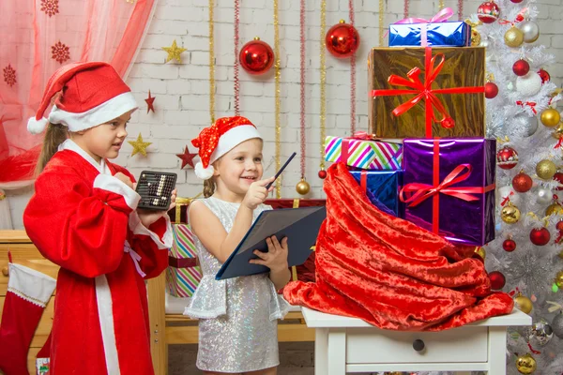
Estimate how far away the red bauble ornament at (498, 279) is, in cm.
277.5
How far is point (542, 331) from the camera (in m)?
2.865
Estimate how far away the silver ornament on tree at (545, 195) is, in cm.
290.0
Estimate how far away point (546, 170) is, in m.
2.850
